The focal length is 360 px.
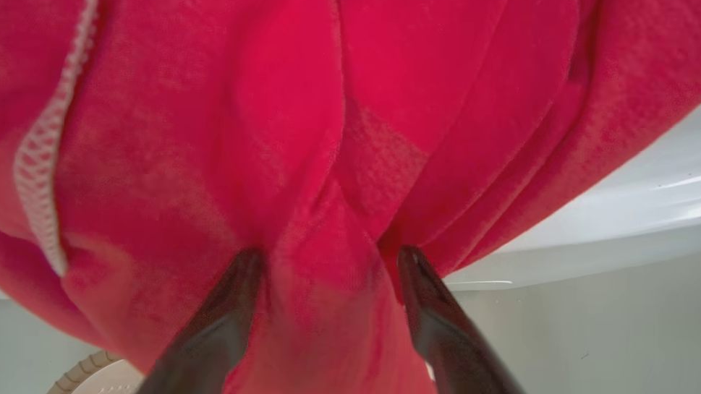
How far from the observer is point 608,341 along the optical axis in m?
0.47

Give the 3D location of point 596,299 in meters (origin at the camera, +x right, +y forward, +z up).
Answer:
(0.338, 0.483, -0.142)

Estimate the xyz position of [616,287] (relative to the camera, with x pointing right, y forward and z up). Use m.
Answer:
(0.378, 0.497, -0.129)

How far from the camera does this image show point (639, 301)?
0.50 m

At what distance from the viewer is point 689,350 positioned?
49.4 cm

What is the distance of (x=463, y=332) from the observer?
7.1cm

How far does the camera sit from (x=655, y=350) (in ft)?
1.57

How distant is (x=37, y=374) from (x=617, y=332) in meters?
0.68

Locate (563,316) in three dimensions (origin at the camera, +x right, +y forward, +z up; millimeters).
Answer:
(280, 462, -157)

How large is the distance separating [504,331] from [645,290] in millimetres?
255

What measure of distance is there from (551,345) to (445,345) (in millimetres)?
468

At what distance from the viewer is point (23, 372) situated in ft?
1.01

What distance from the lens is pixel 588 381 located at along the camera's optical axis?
1.446 ft

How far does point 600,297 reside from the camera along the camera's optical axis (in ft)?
1.59

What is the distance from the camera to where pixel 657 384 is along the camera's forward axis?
46.2 cm
